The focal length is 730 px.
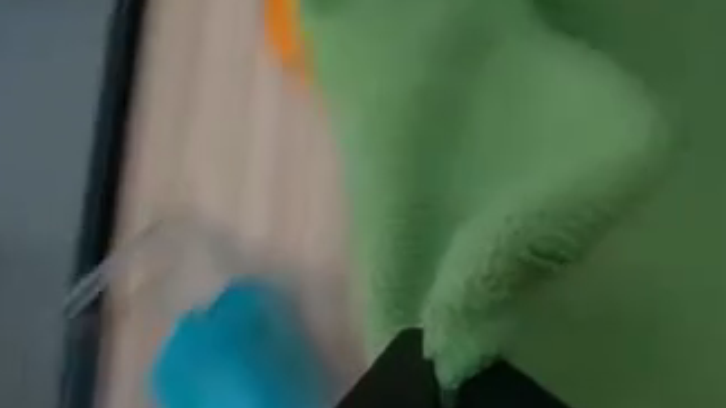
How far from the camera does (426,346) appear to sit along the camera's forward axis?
0.095m

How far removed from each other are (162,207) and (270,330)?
162mm

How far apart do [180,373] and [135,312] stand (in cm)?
13.0

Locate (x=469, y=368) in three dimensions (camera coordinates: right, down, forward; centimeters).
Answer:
(1.3, 2.0, 8.8)

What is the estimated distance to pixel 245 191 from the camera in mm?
491

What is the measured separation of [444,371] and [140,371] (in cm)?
46.3

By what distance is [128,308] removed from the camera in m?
0.530

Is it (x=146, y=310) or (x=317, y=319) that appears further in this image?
(x=146, y=310)

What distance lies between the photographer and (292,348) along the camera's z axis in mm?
423

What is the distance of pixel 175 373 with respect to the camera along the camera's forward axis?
42.0 centimetres

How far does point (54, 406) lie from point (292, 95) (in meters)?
0.297

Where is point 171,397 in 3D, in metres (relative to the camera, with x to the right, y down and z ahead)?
(-0.113, 0.114, 0.423)

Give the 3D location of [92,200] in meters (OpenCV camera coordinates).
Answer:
(-0.213, -0.002, 0.578)

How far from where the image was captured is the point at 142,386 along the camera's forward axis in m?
0.504

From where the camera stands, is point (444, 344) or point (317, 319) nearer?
point (444, 344)

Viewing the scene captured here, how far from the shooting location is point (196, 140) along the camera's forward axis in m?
0.531

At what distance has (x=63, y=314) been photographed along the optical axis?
1.869 ft

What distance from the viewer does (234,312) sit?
42.3cm

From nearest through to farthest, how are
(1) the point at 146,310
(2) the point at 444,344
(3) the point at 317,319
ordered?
(2) the point at 444,344
(3) the point at 317,319
(1) the point at 146,310

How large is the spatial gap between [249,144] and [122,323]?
0.165 metres

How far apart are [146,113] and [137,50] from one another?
0.061m

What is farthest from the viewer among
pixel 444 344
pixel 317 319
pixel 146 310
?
pixel 146 310
